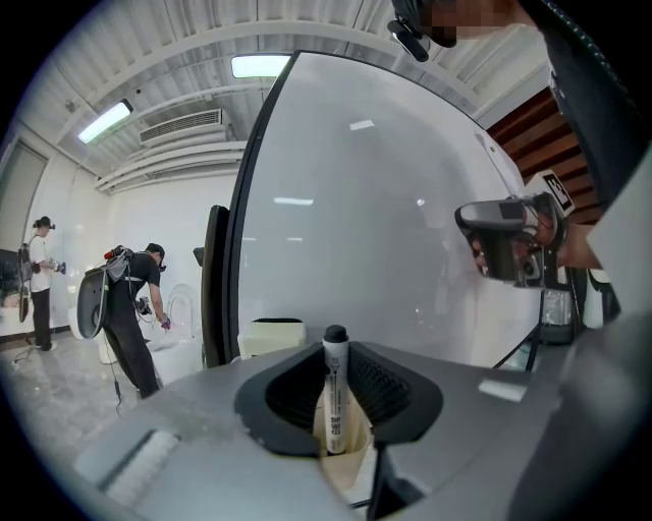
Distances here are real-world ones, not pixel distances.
the spot at (343, 299) to the spot at (275, 179) dist = 16.9cm
est. distance the spot at (291, 299) to the spot at (344, 251) = 8.2cm
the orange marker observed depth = Not in view
farther target (the spot at (295, 302), the marker) = The spot at (295, 302)
